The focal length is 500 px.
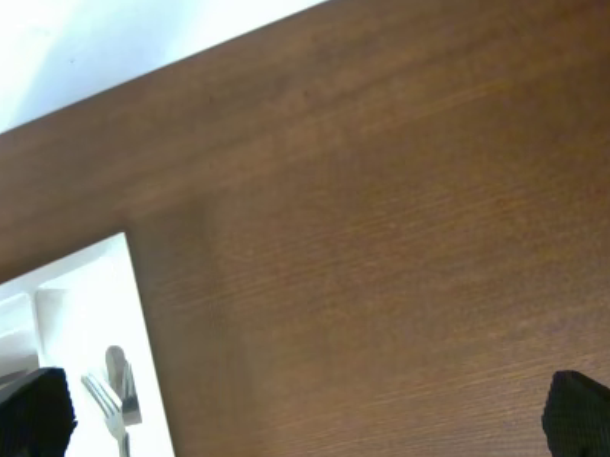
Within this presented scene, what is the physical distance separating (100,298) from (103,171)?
125 mm

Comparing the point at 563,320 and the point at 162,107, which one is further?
the point at 162,107

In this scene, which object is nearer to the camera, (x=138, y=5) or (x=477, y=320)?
(x=477, y=320)

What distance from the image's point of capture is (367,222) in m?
0.40

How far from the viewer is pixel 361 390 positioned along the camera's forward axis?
36.8cm

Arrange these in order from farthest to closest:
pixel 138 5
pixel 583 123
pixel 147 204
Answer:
pixel 147 204
pixel 138 5
pixel 583 123

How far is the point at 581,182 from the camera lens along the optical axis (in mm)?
362

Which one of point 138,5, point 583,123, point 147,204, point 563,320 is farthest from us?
point 147,204

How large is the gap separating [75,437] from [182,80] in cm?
33.2

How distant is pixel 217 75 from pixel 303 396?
300 millimetres

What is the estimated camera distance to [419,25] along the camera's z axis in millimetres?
428

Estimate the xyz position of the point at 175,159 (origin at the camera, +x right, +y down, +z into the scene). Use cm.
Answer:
(-12.1, -6.4, 45.9)

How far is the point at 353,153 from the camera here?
41.5 cm

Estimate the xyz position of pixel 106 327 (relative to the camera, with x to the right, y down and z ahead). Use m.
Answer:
(-0.172, 0.086, 0.429)

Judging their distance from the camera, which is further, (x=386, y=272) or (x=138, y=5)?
(x=138, y=5)

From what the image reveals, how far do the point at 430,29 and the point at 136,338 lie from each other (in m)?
0.36

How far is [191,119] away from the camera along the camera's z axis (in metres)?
0.47

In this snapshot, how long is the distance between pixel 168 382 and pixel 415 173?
262 millimetres

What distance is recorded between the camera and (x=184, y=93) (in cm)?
47.5

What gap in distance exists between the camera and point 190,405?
1.307 feet

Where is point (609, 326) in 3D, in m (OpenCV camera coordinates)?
(0.206, 0.066, 0.337)

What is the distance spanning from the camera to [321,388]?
376 mm

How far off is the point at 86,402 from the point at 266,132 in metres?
0.27
